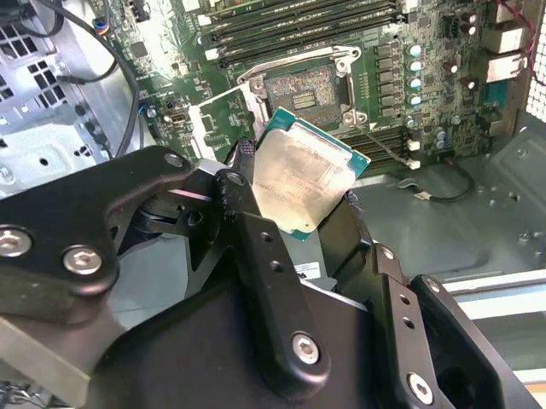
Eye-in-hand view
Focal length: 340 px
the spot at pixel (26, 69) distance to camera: 26.1 cm
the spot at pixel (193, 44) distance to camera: 26.8 cm
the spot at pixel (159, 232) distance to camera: 9.9 cm
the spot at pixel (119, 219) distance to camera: 8.2 cm
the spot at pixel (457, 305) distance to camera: 10.6 cm
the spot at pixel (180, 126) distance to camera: 30.8 cm
